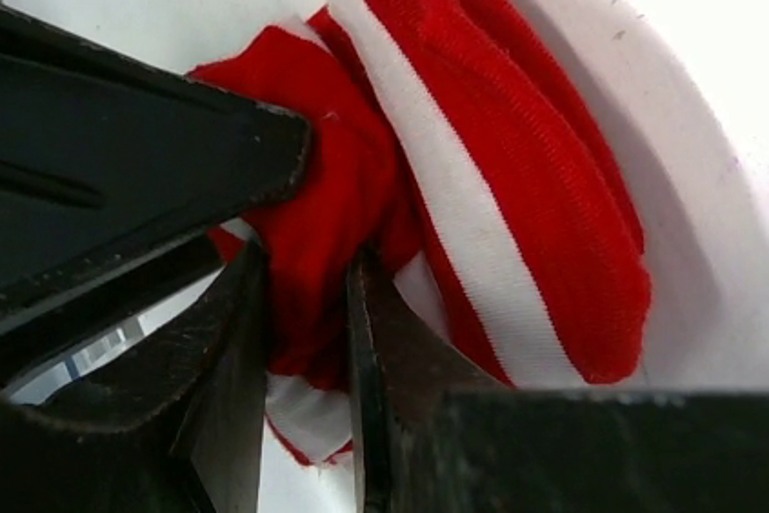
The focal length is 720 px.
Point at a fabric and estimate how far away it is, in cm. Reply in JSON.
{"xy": [460, 160], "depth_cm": 11.6}
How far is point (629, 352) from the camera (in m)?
0.107
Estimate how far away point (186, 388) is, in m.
0.078
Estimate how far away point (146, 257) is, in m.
0.114
